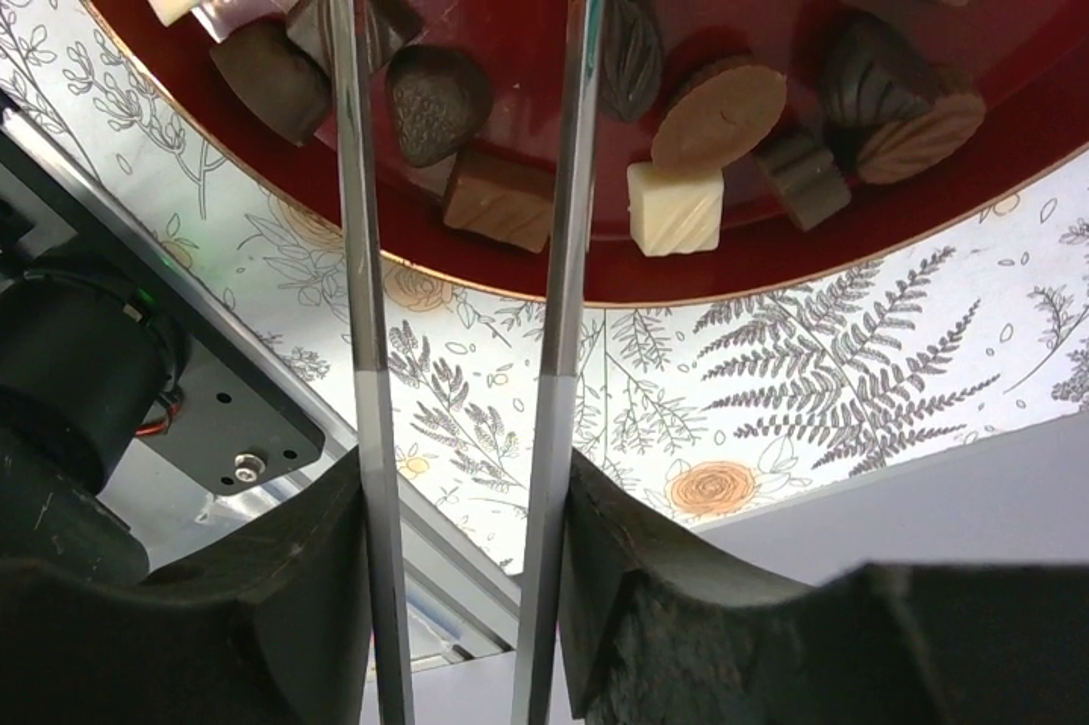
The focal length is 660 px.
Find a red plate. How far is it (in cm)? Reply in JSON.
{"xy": [1027, 44], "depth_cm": 17.3}
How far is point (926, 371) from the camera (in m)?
0.255
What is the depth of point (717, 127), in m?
0.175
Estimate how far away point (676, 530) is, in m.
0.091
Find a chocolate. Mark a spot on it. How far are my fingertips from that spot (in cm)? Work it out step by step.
Where the fingertips would meet: pixel (466, 451), depth ≈ 14.9 cm
Chocolate: pixel (502, 189), depth ≈ 19.3 cm
Ahead = object depth − fingertip depth = 19.3 − 14.9 = 4.4 cm
Right of the fingertips ≈ 1.0 cm
Down from the fingertips ≈ -7.2 cm
Total distance = √(ahead² + right² + down²) = √(4.4² + 1.0² + (-7.2)²) = 8.5 cm
